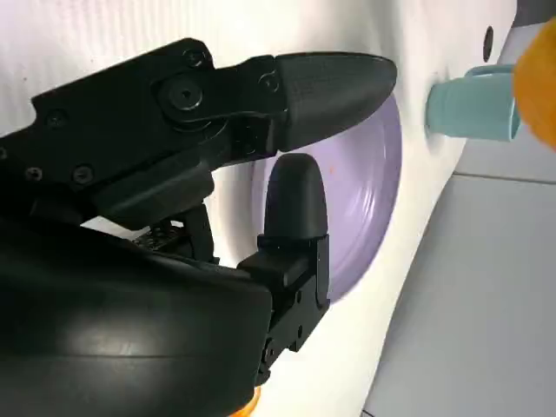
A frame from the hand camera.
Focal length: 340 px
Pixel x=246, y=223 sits 22.6 cm from the camera.
